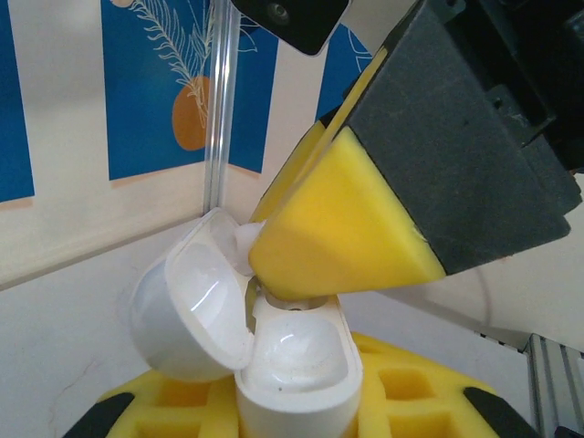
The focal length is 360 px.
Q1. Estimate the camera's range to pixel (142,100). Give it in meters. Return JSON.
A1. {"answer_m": 0.655}

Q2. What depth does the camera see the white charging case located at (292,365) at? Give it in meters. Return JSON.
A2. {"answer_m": 0.066}

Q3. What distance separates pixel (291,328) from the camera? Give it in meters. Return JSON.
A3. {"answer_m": 0.073}

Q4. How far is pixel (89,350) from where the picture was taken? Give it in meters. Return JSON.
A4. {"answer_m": 0.449}

